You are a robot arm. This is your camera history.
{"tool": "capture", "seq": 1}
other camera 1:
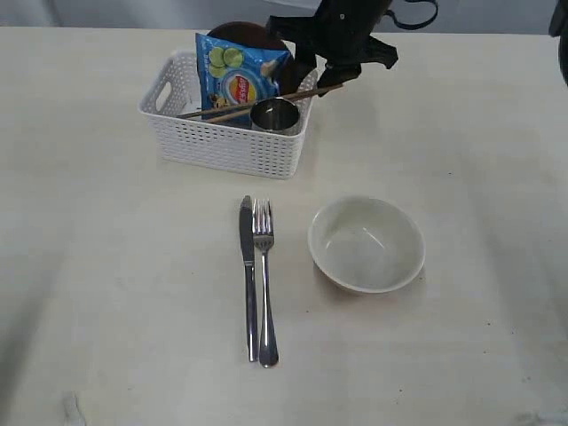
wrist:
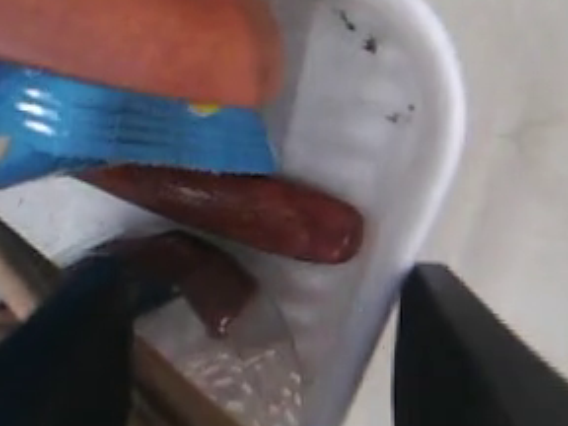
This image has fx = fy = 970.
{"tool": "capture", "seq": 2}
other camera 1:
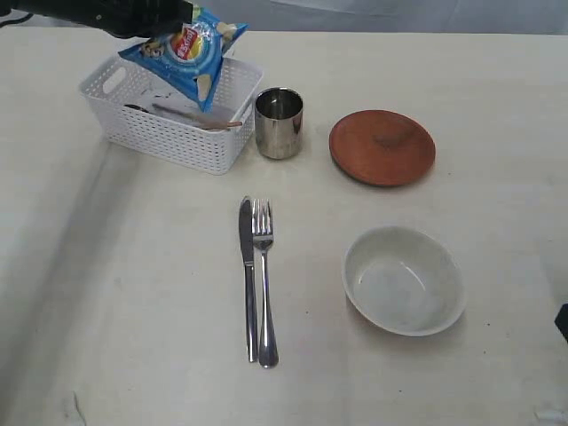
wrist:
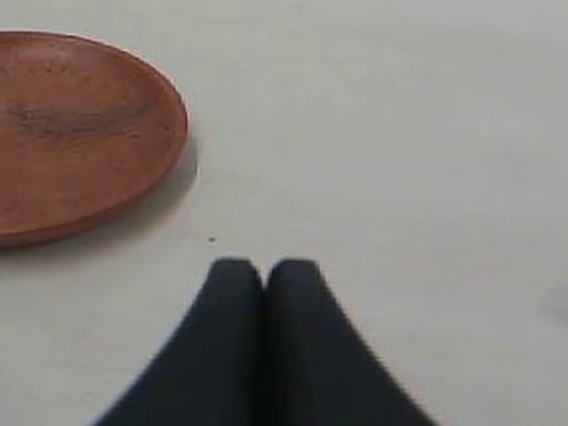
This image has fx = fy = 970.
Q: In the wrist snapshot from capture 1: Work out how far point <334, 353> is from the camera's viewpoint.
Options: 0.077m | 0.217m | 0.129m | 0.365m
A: 0.217m
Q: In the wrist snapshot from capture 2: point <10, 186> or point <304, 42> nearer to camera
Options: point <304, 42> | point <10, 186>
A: point <10, 186>
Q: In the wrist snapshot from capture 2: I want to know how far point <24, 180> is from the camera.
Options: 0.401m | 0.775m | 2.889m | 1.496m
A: 0.401m
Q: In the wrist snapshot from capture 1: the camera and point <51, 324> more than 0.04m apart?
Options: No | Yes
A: Yes
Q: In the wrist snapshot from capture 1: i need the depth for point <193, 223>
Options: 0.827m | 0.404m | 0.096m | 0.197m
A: 0.197m
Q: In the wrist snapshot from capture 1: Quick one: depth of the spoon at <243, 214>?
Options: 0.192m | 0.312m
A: 0.192m
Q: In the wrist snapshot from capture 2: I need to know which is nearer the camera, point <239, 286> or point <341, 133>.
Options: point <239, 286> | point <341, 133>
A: point <239, 286>
